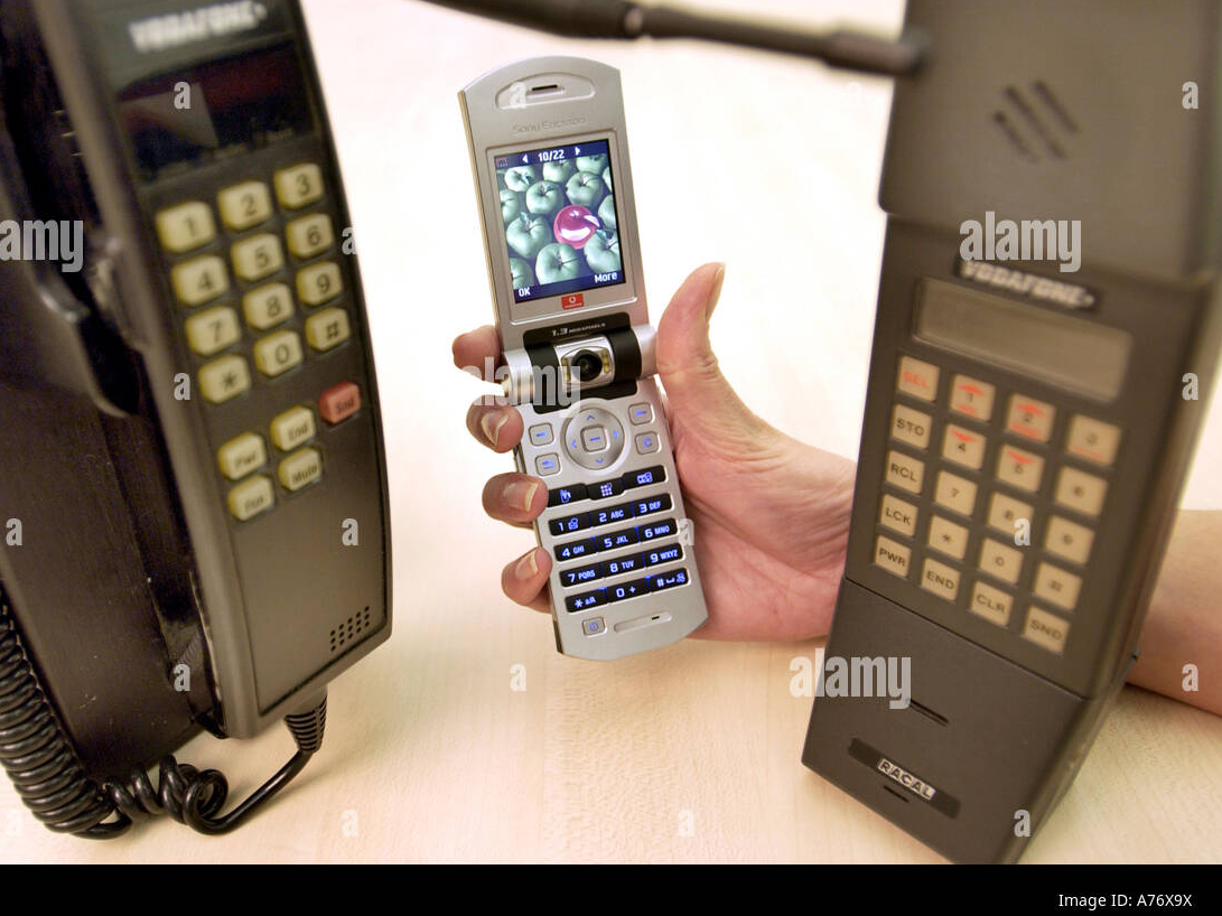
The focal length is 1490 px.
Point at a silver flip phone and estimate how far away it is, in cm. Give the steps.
Pixel: (581, 354)
Endpoints: (533, 62), (634, 651)
Span in the image = sqrt((634 - 533)^2 + (651 - 62)^2) = 598 px
Real span: about 19.7 cm
Depth = focal length * real span / span in the image = 1490 * 19.7 / 598 = 49.1 cm
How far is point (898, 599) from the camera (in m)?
0.397
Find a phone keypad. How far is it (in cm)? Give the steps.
Pixel: (262, 323)
Endpoints: (248, 179), (277, 503)
Span in the image = sqrt((277 - 248)^2 + (503 - 179)^2) = 325 px
Real span: about 8.2 cm
Depth = focal length * real span / span in the image = 1490 * 8.2 / 325 = 37.6 cm
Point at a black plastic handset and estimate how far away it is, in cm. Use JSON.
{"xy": [229, 286], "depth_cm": 36.4}
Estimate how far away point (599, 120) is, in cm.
49.5
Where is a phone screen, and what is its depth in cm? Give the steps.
Pixel: (214, 110)
Endpoints: (128, 133), (301, 85)
Span in the image = sqrt((301 - 128)^2 + (133 - 85)^2) = 180 px
Real span: about 4.3 cm
Depth = focal length * real span / span in the image = 1490 * 4.3 / 180 = 35.6 cm
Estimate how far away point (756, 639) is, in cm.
47.2
